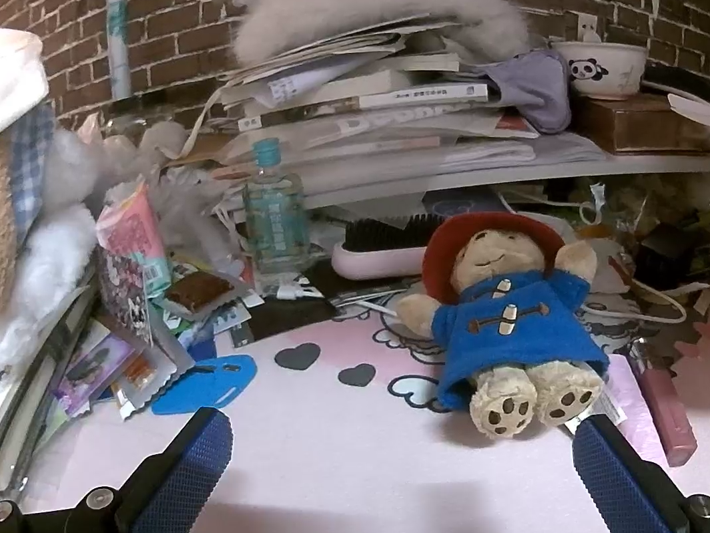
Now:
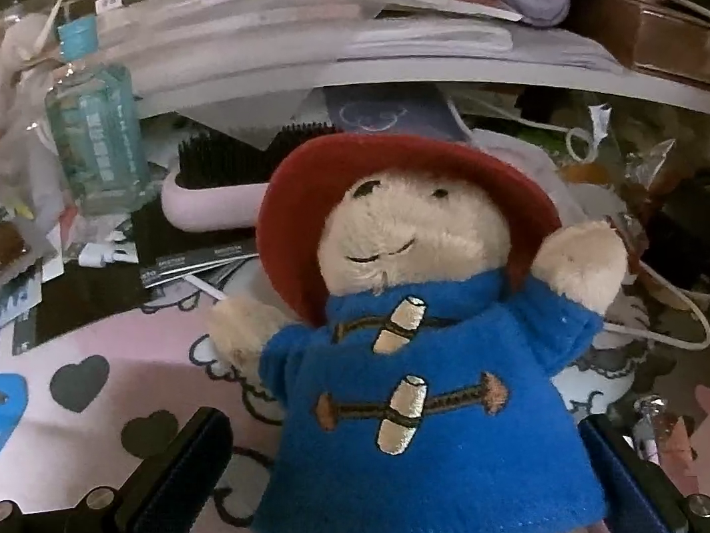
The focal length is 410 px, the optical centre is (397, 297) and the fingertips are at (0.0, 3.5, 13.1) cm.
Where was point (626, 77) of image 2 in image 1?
[611, 161]
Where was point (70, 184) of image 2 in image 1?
[250, 251]
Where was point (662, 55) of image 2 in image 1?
[633, 139]
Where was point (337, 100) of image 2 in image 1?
[431, 199]
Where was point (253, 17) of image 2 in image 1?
[373, 145]
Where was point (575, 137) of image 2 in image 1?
[585, 208]
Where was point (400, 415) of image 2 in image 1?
[507, 319]
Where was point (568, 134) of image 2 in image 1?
[580, 207]
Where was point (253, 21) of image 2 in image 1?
[373, 147]
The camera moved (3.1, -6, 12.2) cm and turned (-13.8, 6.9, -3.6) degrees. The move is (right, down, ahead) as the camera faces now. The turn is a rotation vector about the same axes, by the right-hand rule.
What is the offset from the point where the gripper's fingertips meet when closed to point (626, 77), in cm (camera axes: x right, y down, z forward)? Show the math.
Match in image 1: (611, 161)
Lens distortion: too large to triangulate
Depth by eye ≈ 19.1 cm
Right of the camera ≈ 13.7 cm
Down from the camera ≈ -13.1 cm
Offset = (right, down, depth) - fingertips = (13.7, -13.1, 19.1) - (0.0, 3.5, 13.1) = (13.7, -16.6, 6.0) cm
Between the fingers? no
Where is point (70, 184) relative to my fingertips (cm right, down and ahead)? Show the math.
Match in image 1: (250, 251)
Lens distortion: too large to triangulate
Depth by eye ≈ 17.8 cm
Right of the camera ≈ -19.3 cm
Down from the camera ≈ -6.7 cm
Offset = (right, down, depth) - fingertips = (-19.3, -6.7, 17.8) - (0.0, 3.5, 13.1) = (-19.3, -10.2, 4.7) cm
Between the fingers? no
